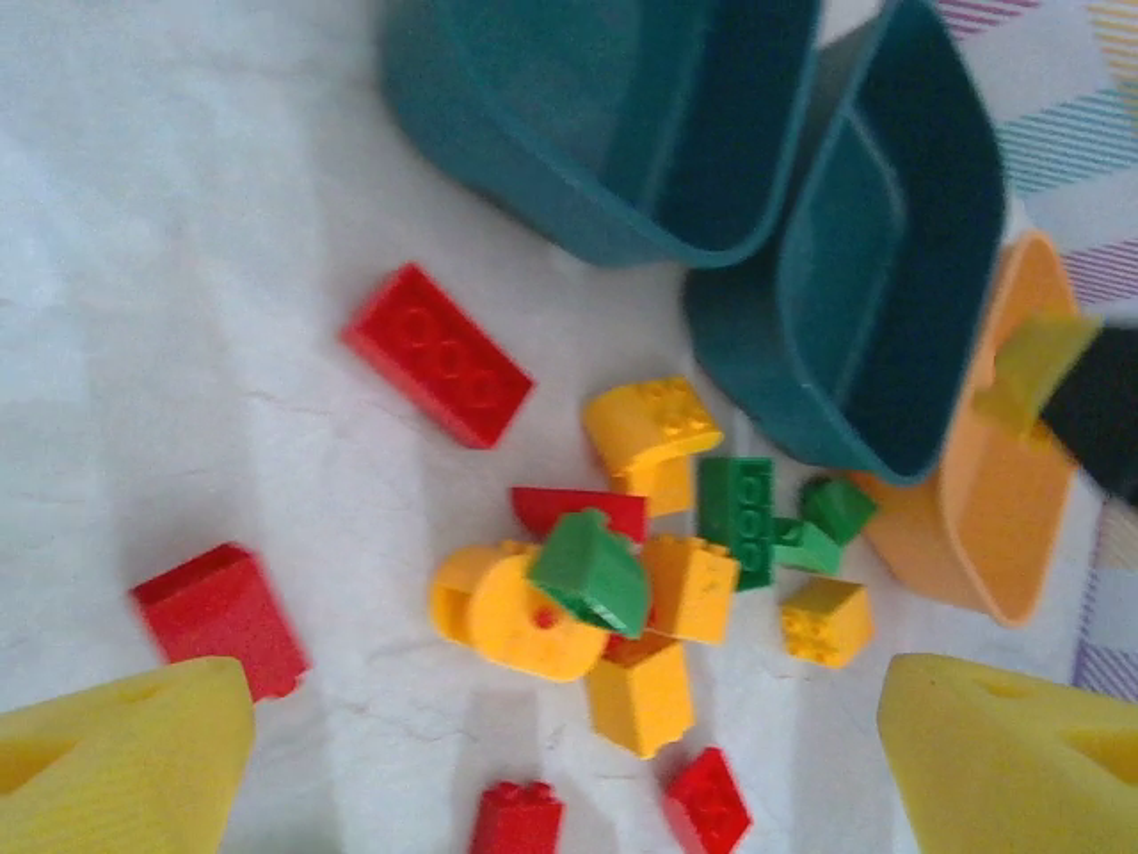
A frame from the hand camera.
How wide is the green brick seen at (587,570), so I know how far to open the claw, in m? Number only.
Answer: 0.043
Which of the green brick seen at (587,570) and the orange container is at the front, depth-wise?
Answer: green brick
